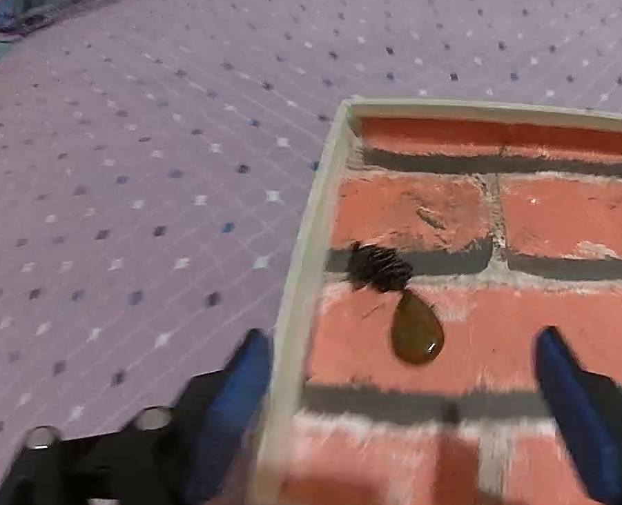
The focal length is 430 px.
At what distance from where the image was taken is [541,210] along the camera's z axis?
0.746 ft

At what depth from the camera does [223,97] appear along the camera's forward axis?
1.183 ft

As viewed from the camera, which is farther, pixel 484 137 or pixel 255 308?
pixel 484 137

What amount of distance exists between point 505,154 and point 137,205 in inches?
10.39

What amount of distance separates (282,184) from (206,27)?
1.094ft

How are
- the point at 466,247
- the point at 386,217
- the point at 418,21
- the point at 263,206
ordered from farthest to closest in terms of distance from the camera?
1. the point at 418,21
2. the point at 263,206
3. the point at 386,217
4. the point at 466,247

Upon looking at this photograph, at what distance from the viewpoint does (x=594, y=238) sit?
20.8cm

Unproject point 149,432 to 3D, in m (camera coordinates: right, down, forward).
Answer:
(-0.034, 0.036, 0.077)

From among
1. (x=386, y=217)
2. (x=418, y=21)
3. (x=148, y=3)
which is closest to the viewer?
(x=386, y=217)

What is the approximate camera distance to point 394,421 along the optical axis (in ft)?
0.59

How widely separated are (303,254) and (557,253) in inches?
5.50

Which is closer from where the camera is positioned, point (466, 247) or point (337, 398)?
point (337, 398)

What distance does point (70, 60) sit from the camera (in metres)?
0.55

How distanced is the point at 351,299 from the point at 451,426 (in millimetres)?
83

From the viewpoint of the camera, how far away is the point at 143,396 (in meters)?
0.21

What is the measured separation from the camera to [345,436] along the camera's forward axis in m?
0.18

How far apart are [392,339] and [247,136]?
0.643 ft

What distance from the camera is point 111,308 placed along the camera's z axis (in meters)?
0.25

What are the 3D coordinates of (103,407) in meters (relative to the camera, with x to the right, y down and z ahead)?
(-0.122, 0.087, 0.211)

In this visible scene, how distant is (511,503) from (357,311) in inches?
4.77

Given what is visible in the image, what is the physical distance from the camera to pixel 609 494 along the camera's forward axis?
0.183 feet

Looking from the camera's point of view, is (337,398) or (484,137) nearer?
(337,398)

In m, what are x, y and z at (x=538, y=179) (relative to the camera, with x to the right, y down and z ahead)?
(0.143, -0.046, 0.241)
